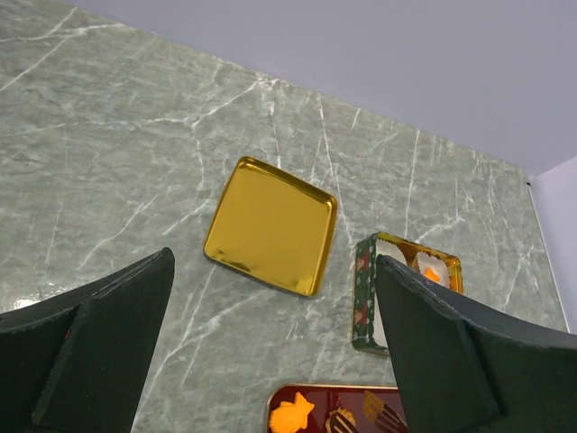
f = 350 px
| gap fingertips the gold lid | 37 centimeters |
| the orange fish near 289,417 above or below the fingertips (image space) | below |
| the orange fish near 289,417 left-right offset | right: 1 centimeter |
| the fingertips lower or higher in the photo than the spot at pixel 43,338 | higher |
